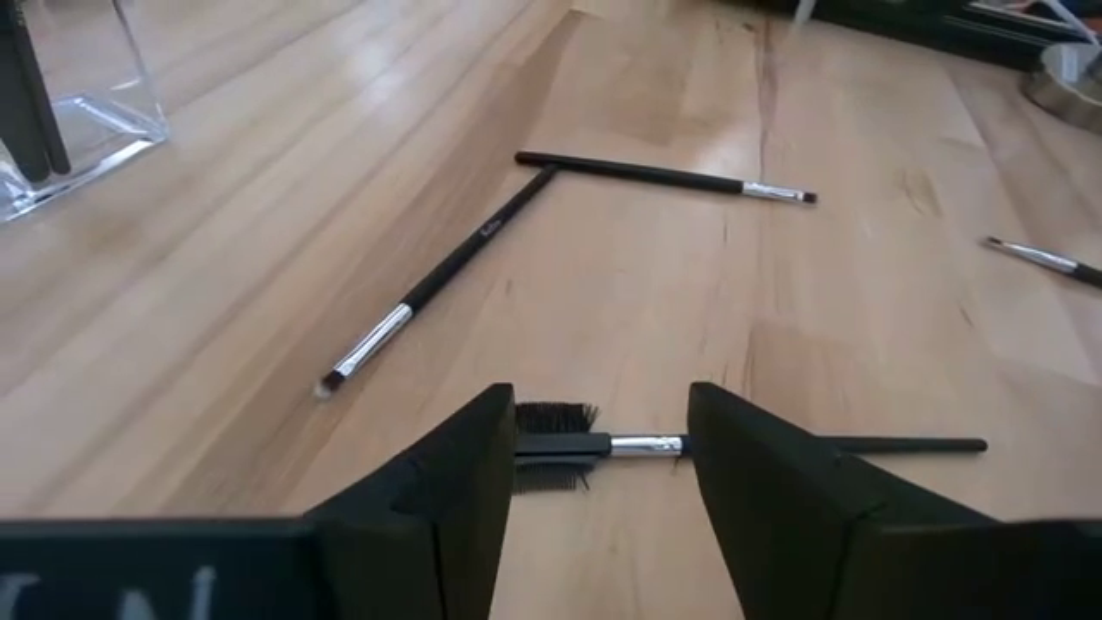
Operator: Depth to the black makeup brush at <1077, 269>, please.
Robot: about 25.3 cm
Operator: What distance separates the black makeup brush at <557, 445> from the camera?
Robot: about 15.6 cm
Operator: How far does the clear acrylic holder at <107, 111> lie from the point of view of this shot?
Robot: about 22.7 cm
